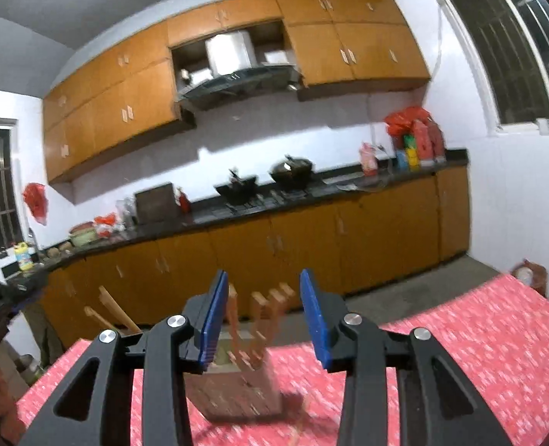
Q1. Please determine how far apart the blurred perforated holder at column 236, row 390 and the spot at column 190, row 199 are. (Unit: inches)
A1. About 73.7 in.

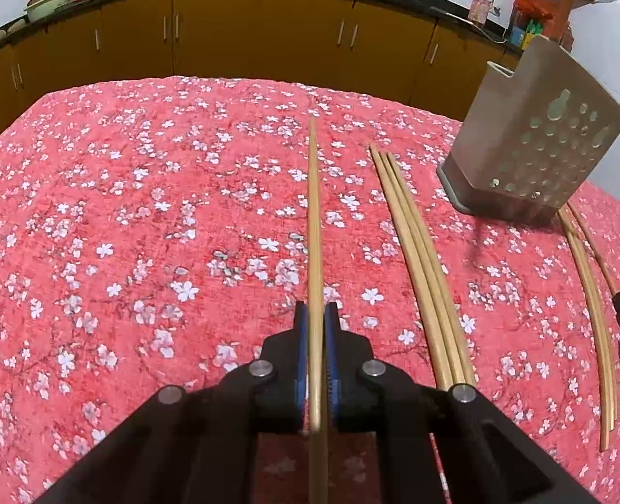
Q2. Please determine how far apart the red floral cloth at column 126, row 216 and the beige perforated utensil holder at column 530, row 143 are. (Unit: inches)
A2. About 10.3 in.

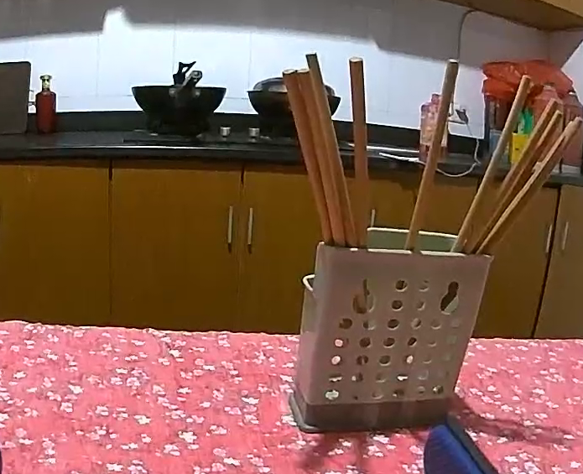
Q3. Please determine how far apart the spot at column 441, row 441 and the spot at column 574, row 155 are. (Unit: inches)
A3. About 89.9 in.

